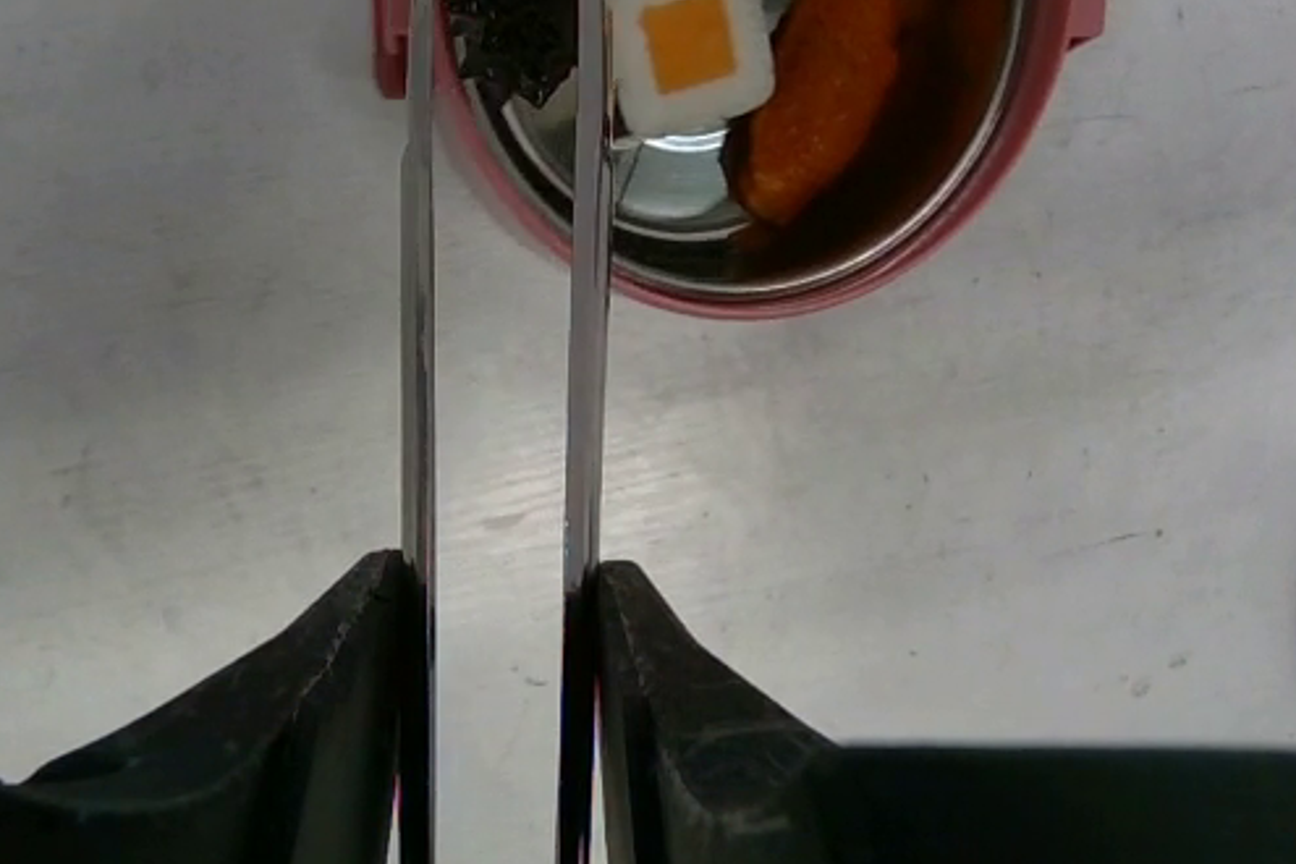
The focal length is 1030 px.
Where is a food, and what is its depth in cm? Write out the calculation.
Position in the image: (802, 140)
Opposite edges: (776, 79), (875, 121)
Apparent size = sqrt((875 - 776)**2 + (121 - 79)**2) = 108 px
Physical size ~ 2.8 cm
Distance = focal length * physical size / apparent size = 1030 * 2.8 / 108 = 26.7 cm
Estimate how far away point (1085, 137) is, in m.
0.301
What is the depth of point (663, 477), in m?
0.312
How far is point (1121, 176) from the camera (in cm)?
30.5
